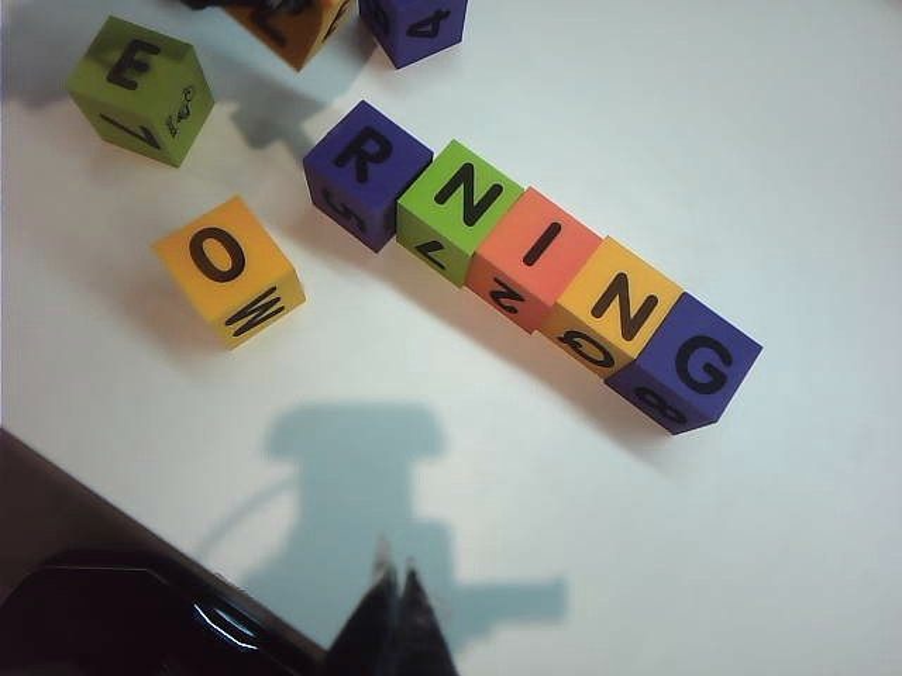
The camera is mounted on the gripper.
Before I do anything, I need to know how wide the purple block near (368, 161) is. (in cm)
The purple block near (368, 161) is roughly 5.1 cm across.

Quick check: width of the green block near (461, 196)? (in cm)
Edge to edge, the green block near (461, 196) spans 4.8 cm.

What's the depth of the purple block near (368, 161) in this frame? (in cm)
From the lens, the purple block near (368, 161) is about 33.8 cm away.

